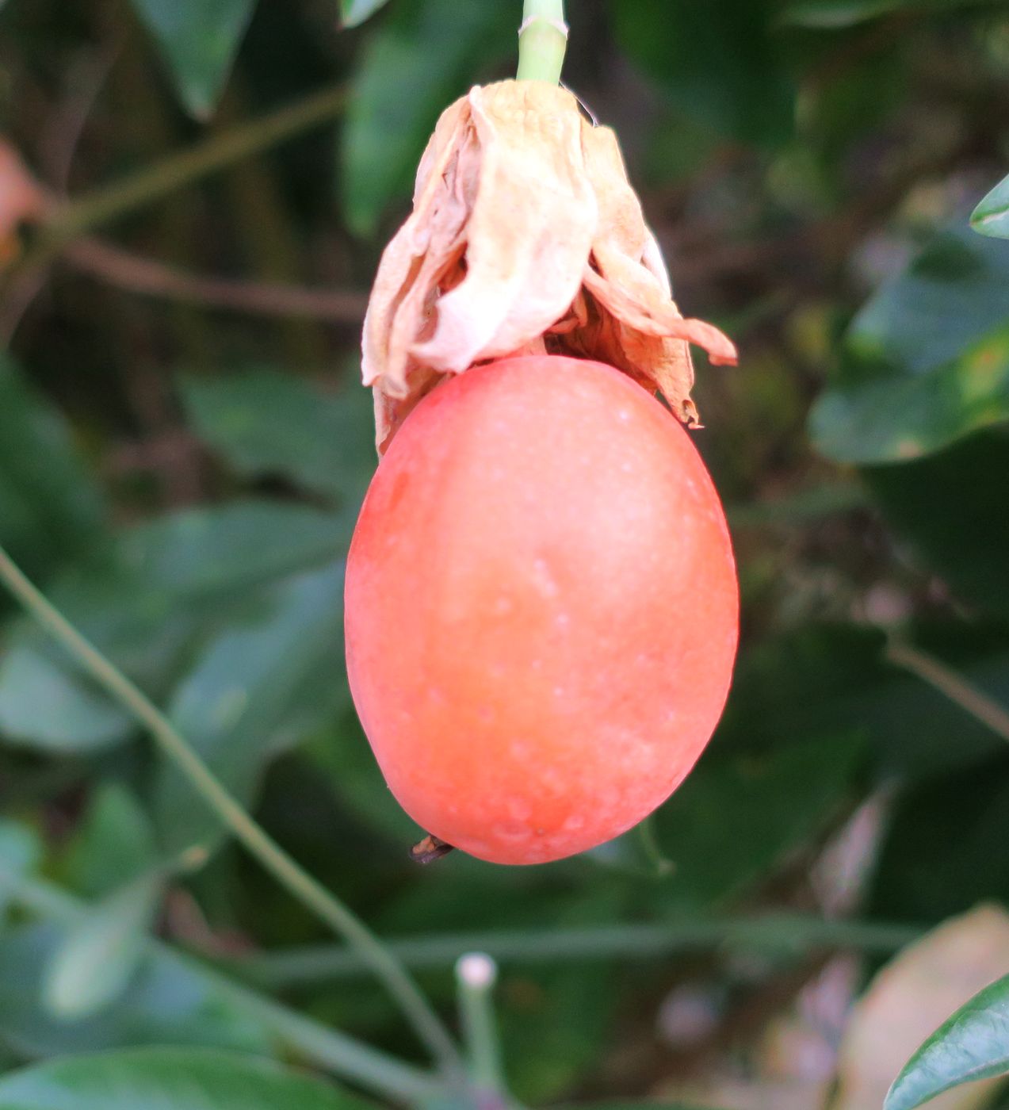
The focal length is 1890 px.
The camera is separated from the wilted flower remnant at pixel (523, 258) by 193 mm.
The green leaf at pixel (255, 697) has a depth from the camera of 305 mm.
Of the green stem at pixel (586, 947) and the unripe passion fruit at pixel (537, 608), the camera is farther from the green stem.
